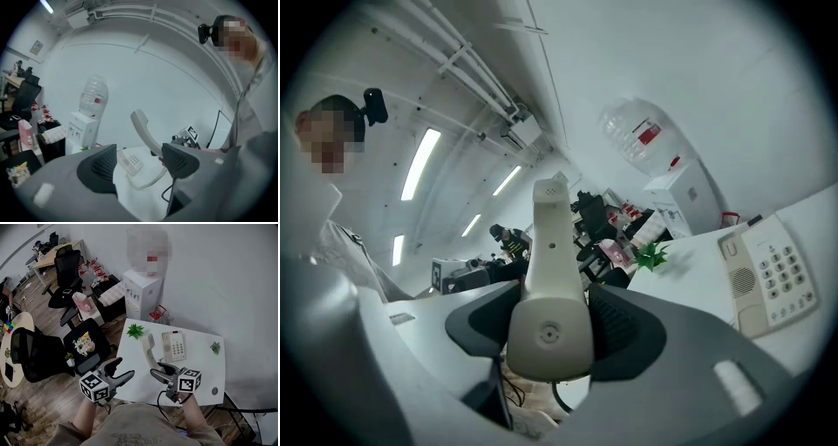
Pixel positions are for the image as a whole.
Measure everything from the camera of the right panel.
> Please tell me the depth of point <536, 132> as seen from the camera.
Depth: 275.2 centimeters.
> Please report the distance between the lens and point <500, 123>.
Roughly 223.7 centimeters from the viewpoint.
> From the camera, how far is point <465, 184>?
About 323.9 centimeters.
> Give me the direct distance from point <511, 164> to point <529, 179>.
Approximately 97.9 centimeters.
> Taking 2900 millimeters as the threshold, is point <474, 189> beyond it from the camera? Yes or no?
yes
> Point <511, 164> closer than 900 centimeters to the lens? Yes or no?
yes
